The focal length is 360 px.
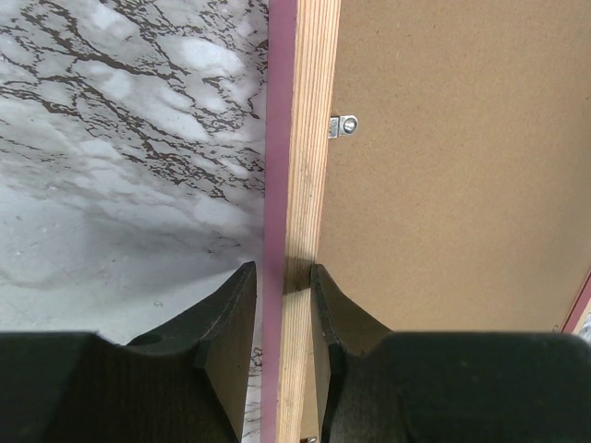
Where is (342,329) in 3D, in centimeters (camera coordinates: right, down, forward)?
(1.0, 2.3, 8.1)

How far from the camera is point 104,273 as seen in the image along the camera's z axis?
13.0 cm

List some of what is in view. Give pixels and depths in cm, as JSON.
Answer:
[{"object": "brown backing board", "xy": [443, 185], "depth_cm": 18.4}]

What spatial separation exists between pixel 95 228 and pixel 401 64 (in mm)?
129

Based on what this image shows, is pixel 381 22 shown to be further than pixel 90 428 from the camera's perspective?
Yes

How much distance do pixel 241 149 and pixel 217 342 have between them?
3.09 inches

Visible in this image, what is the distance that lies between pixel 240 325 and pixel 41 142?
7.9 centimetres

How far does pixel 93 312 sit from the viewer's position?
134 mm

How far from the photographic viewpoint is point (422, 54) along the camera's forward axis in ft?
0.47

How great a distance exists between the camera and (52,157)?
0.352ft

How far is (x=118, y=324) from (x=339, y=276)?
99 millimetres

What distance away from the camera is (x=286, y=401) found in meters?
0.19

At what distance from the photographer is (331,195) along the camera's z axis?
155 millimetres

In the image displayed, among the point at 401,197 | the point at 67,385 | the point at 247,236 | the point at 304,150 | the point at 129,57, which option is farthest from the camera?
the point at 401,197

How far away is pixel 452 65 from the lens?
15.4 cm

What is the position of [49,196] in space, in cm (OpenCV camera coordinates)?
(-7.8, -0.9, 11.1)

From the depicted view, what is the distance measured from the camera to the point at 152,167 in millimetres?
122

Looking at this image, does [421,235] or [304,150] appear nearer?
[304,150]
